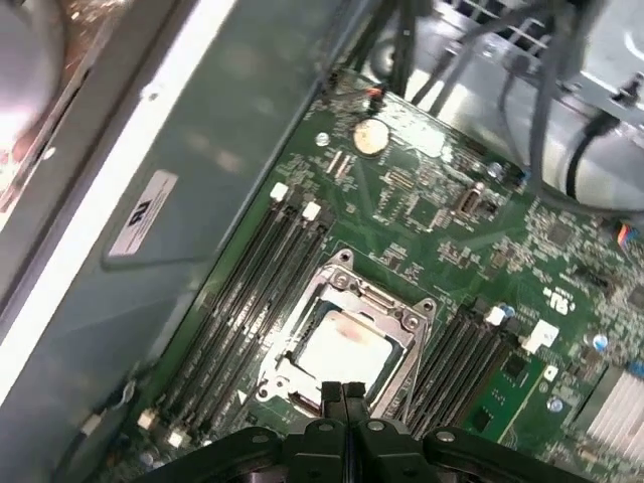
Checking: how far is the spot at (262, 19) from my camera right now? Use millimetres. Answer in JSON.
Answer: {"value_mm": 121}
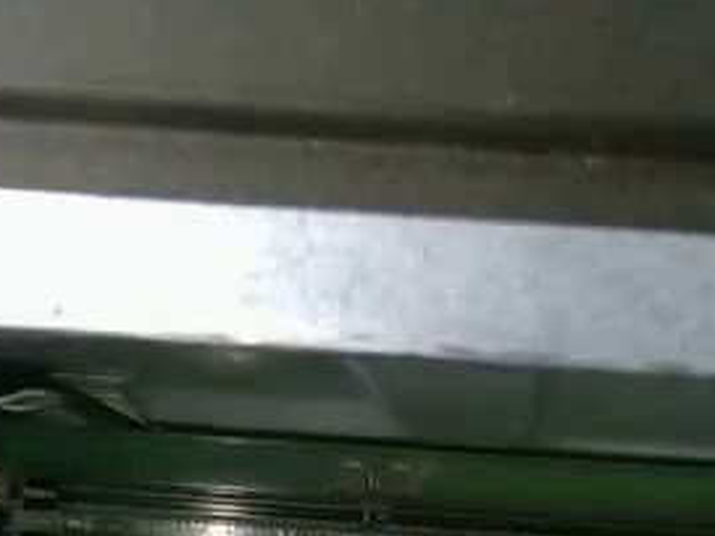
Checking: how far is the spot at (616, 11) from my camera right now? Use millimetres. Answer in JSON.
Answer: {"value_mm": 49}
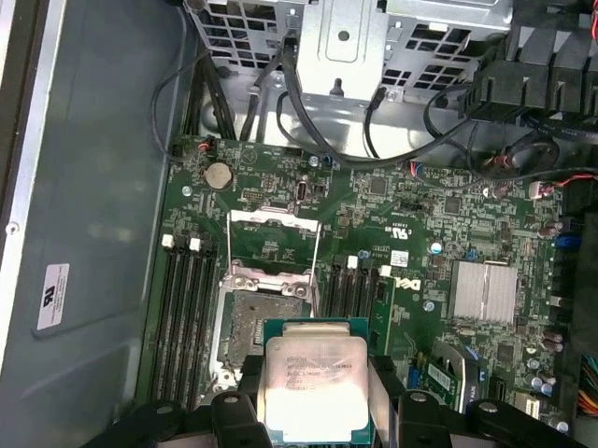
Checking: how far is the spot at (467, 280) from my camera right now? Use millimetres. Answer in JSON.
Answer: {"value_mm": 272}
